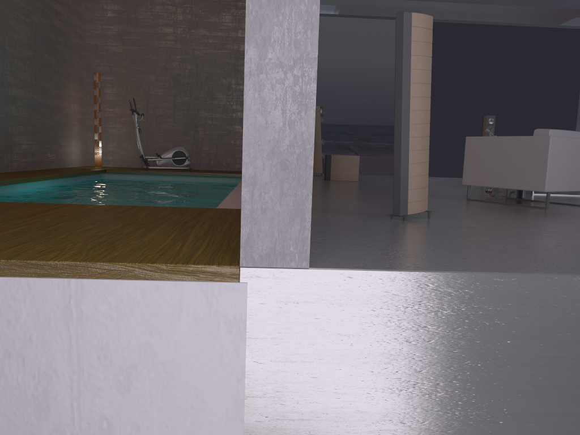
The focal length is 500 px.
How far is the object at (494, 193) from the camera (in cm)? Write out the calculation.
Endpoints: (485, 192), (504, 192)
True size ≈ 25.2 cm
Apparent size = 504 - 485 = 19 px
Depth = focal length × true size / apparent size = 500 × 25.2 / 19 = 663.2 cm
